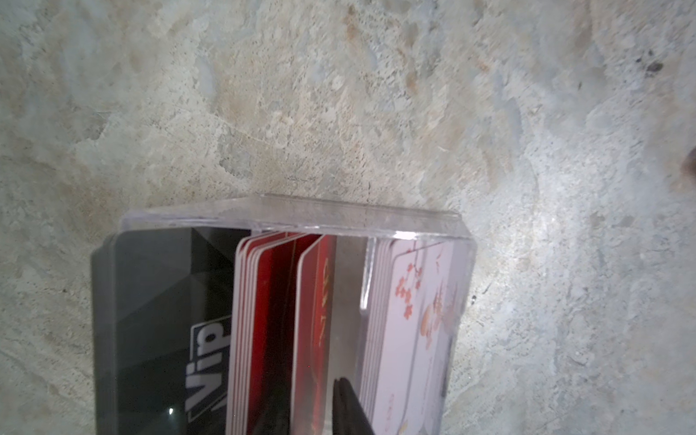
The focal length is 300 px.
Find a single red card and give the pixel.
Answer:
[315,310]

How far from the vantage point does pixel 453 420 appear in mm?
160

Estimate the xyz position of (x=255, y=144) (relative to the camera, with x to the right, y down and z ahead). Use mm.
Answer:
(-43, -30, 132)

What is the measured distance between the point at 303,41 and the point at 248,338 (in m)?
0.11

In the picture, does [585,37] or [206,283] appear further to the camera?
[585,37]

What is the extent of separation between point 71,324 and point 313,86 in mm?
163

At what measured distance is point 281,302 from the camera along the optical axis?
8.0cm

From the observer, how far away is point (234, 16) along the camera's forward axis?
0.12m

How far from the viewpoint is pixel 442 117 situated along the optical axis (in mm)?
138

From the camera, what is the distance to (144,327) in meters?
0.07

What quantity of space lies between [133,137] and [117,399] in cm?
10.4

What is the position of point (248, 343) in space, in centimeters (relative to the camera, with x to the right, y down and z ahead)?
(-2.5, 3.0, 7.2)

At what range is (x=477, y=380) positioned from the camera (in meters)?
0.16

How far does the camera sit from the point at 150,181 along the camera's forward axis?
0.424ft

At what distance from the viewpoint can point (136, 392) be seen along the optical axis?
73mm

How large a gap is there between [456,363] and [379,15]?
15.4 cm

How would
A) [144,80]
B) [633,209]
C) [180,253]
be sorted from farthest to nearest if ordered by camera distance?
1. [633,209]
2. [144,80]
3. [180,253]

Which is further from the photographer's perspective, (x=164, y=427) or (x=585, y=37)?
(x=585, y=37)
